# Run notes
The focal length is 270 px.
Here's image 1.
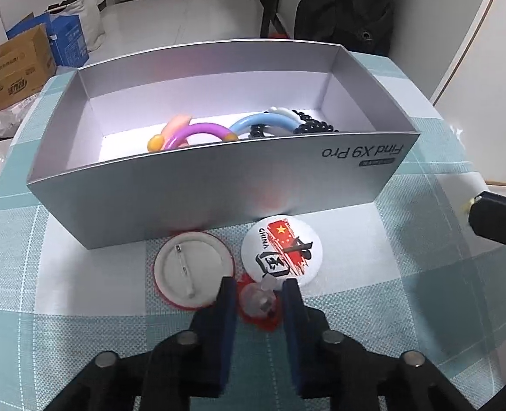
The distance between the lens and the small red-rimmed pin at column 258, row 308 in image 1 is 0.112m.
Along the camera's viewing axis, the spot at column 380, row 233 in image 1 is 0.150m out.
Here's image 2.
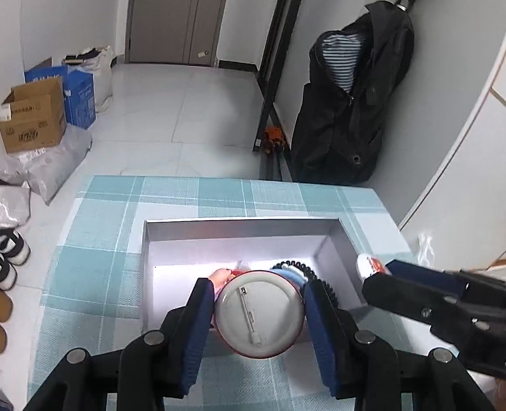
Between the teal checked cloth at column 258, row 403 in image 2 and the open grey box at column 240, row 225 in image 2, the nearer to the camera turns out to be the teal checked cloth.
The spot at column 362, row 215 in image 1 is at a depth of 0.156m.
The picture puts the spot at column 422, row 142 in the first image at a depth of 0.202m.
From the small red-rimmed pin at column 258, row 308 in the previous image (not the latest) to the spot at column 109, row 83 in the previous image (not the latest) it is 0.162m.
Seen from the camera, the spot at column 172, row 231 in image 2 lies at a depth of 0.217m.
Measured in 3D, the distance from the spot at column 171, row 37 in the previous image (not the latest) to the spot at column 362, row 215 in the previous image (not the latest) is 1.394m.
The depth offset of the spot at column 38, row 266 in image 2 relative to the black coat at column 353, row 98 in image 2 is 0.115m.
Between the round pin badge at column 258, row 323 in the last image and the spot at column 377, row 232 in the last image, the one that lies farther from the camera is the spot at column 377, row 232 in the last image.
